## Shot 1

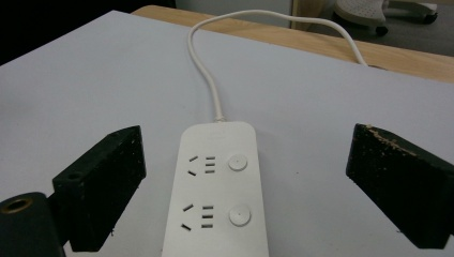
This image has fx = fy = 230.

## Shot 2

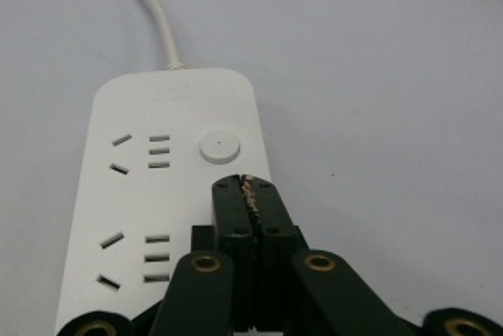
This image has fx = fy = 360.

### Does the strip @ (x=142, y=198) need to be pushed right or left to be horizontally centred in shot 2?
right

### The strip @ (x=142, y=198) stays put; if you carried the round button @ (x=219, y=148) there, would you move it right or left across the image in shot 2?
left

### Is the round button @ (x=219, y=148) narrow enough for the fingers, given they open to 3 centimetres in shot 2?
yes

